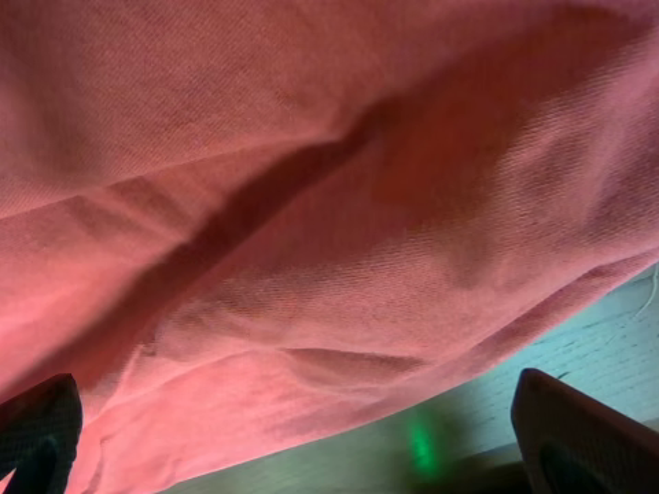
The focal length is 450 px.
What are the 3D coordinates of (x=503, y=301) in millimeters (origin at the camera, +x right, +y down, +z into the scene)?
(44, 14, 118)

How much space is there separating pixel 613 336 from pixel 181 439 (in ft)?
0.650

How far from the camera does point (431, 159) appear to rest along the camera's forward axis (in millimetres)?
110

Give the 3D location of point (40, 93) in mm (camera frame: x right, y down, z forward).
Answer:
(-75, -40, 109)

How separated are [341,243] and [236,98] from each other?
0.045 meters

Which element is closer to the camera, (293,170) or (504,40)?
(504,40)

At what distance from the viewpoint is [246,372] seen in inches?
7.13

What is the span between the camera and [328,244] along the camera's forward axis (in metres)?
0.116

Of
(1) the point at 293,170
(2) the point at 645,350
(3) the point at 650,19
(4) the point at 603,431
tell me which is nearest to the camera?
(4) the point at 603,431

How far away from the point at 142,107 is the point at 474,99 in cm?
8.2

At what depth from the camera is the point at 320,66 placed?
0.109 meters

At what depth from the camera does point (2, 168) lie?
4.74 inches

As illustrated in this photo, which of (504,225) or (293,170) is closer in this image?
(504,225)

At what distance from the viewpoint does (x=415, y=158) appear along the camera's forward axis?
11.3 cm

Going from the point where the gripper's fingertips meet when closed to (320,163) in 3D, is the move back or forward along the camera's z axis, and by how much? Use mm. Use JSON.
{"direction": "forward", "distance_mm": 31}

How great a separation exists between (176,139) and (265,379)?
111 millimetres

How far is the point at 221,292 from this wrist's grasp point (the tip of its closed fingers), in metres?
0.044

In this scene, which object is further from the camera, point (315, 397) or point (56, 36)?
point (315, 397)

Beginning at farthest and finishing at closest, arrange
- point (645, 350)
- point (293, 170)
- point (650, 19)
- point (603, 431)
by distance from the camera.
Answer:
point (645, 350) → point (293, 170) → point (650, 19) → point (603, 431)

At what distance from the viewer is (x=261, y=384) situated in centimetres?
18.9

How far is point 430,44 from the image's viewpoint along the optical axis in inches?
4.20

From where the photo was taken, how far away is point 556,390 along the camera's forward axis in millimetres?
86

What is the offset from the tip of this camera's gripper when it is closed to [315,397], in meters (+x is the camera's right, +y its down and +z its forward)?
(0.002, 0.032, 0.103)

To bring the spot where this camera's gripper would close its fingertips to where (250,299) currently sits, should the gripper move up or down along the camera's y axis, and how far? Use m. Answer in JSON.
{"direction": "up", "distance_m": 0.020}

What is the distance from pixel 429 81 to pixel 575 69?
0.102 feet

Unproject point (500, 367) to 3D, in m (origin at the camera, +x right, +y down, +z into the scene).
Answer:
(0.072, 0.051, 0.196)

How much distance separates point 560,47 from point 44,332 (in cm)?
19.0
